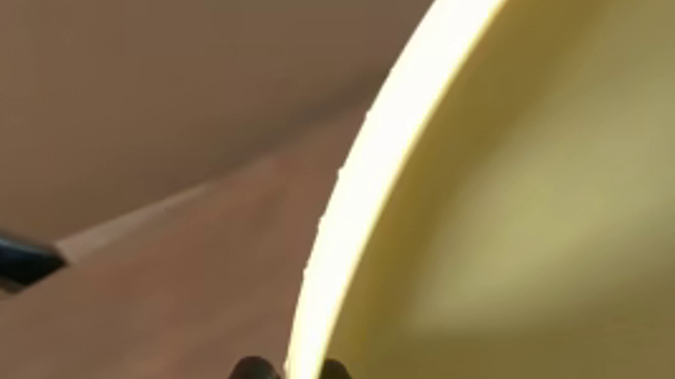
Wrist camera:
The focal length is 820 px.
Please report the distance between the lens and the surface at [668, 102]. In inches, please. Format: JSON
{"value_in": 3.7}
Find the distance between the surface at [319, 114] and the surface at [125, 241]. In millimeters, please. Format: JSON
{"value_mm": 271}
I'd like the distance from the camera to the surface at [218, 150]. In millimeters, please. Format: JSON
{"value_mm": 769}
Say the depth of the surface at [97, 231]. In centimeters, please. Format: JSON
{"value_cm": 91.8}
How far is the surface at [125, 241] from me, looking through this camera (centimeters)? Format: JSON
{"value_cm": 85.0}
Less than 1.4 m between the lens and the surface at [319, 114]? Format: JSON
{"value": true}
